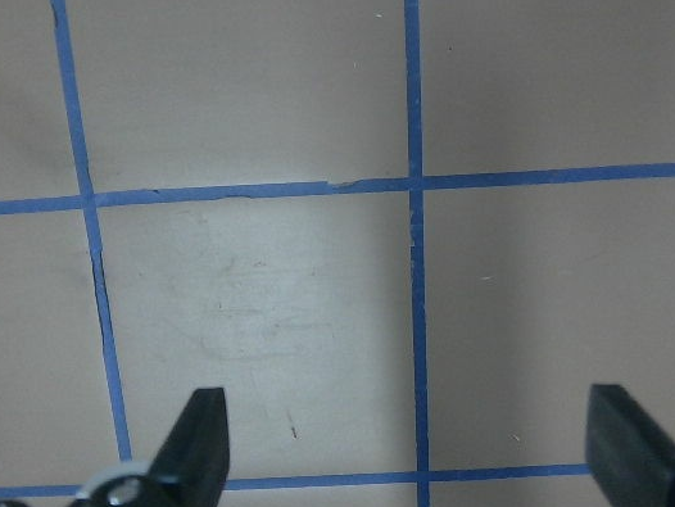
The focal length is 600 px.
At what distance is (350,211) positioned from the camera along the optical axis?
0.434 metres

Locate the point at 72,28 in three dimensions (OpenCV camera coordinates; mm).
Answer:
(-180, -152, 414)

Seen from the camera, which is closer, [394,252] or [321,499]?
[394,252]

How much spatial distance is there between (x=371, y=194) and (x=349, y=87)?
7.5cm

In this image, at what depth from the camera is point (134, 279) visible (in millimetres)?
452

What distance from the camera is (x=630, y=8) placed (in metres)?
0.395

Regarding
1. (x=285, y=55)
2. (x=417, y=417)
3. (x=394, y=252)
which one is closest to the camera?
(x=285, y=55)

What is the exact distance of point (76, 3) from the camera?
0.411m

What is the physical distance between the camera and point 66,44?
0.417 m

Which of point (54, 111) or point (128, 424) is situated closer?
point (54, 111)

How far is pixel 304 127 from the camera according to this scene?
0.422m

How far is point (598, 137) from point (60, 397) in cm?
44.7

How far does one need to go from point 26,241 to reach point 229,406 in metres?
0.193

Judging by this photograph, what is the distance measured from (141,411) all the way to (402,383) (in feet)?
0.671

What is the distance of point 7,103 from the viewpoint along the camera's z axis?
0.427 meters

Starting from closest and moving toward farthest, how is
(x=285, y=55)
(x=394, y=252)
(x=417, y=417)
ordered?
(x=285, y=55) → (x=394, y=252) → (x=417, y=417)

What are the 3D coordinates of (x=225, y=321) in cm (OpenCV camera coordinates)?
(-8.4, 5.1, 45.7)

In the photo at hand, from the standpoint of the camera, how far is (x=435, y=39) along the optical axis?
0.405 m

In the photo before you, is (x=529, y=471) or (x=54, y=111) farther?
(x=529, y=471)

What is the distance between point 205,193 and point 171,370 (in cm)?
14.1

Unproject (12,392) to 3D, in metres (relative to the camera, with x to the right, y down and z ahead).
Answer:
(-0.253, 0.108, 0.477)

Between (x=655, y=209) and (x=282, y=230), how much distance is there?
0.270m

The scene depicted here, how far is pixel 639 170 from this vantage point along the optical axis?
16.48 inches
